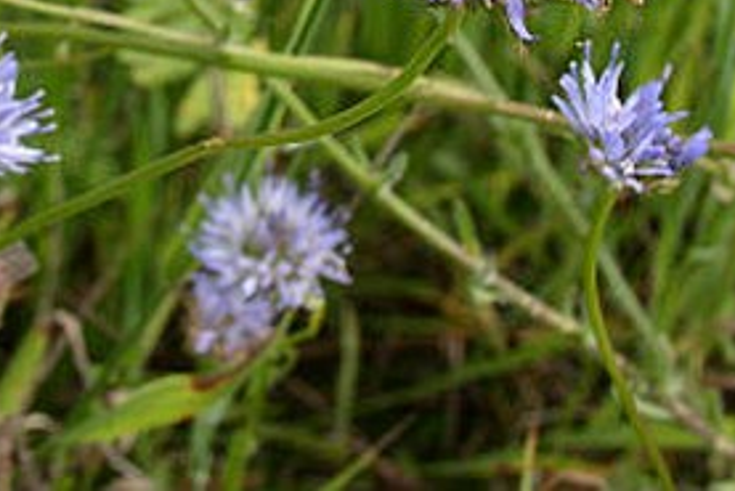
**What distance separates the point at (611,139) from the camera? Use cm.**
23.4 cm

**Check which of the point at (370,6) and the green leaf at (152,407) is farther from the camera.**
the point at (370,6)

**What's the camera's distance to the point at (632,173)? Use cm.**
23.6 cm

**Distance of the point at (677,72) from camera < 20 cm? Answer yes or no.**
no

